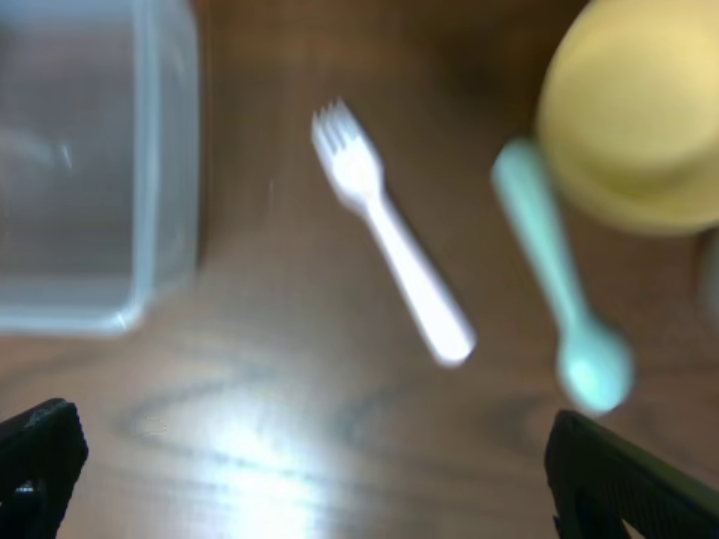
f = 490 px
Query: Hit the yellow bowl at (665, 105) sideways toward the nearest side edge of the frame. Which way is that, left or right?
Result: right
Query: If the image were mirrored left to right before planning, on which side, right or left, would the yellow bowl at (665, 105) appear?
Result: left
